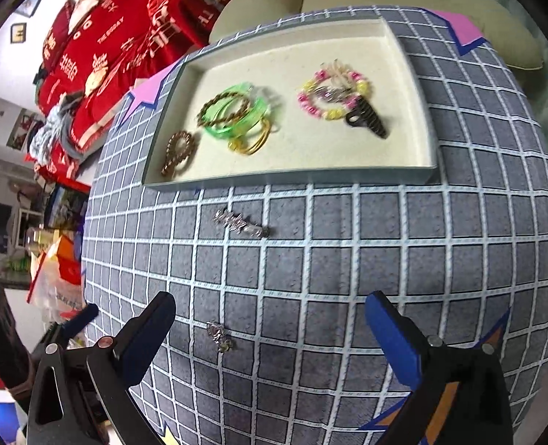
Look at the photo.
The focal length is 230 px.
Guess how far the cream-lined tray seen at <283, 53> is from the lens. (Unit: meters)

0.226 m

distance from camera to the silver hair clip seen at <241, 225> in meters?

0.201 m

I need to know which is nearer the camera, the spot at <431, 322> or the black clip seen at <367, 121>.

the spot at <431, 322>

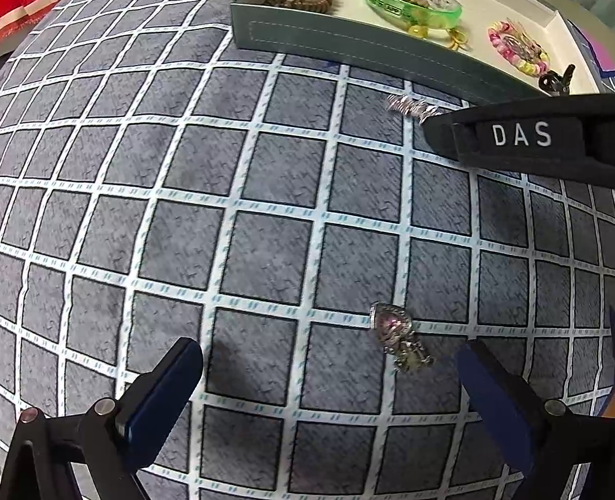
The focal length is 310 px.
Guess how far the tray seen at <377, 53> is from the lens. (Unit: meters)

0.144 m

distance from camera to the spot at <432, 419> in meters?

0.115 m

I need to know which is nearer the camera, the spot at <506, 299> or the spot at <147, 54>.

the spot at <506, 299>

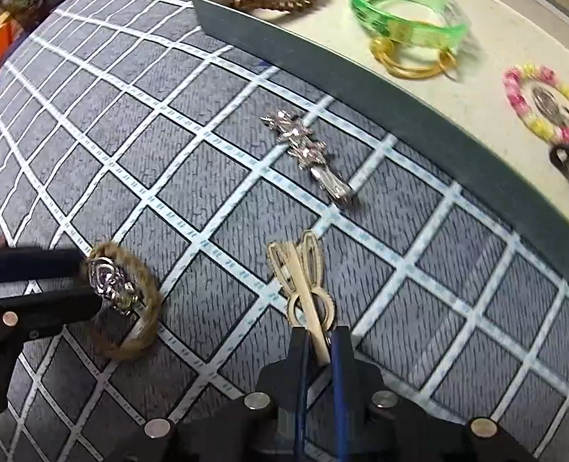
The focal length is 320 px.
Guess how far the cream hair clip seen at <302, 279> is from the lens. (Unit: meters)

0.130 m

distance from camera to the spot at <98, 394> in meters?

0.125 m

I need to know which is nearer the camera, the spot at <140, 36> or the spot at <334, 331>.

the spot at <334, 331>

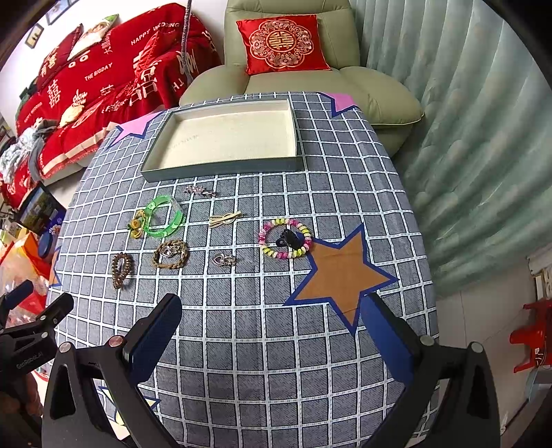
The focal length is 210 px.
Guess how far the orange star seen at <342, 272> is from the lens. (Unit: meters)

0.269 m

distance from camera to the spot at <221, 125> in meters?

0.413 m

